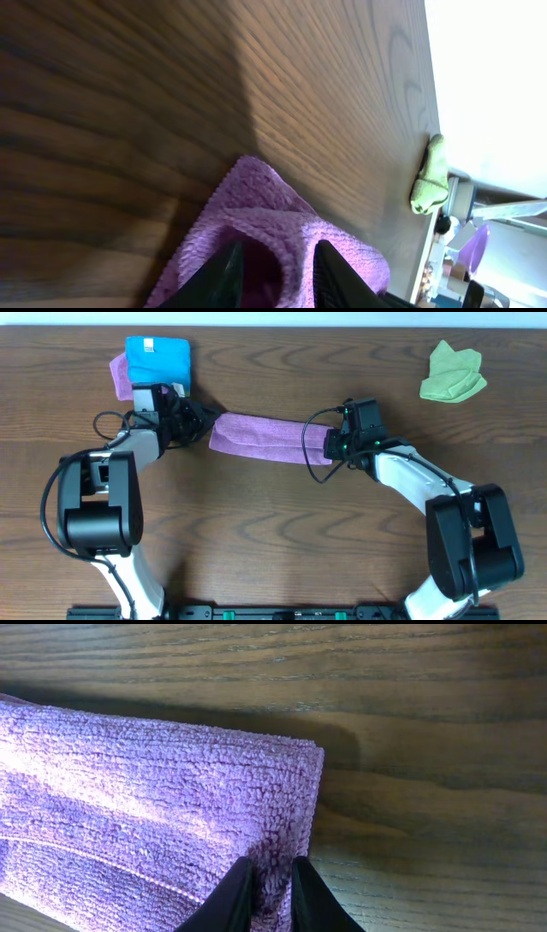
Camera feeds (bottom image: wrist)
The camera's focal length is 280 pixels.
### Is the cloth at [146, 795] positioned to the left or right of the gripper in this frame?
Left.

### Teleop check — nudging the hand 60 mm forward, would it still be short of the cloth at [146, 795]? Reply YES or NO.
NO.

